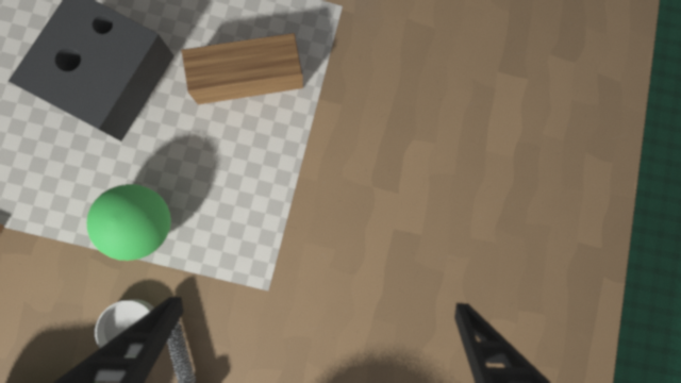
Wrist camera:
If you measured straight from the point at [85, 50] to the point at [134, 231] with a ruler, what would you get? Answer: 16.8cm
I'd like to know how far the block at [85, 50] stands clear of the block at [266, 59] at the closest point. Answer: 2.0cm
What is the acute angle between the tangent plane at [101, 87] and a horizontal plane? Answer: 0°
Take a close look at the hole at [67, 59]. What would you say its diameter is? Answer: 2.2cm
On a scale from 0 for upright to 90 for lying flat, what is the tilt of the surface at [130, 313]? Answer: 90°
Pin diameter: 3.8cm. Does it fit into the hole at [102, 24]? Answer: no
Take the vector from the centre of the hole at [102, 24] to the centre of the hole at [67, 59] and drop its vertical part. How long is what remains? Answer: 4.3cm
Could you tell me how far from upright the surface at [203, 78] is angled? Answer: 90°
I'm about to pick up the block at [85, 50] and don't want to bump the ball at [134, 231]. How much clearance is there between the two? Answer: 5.0cm
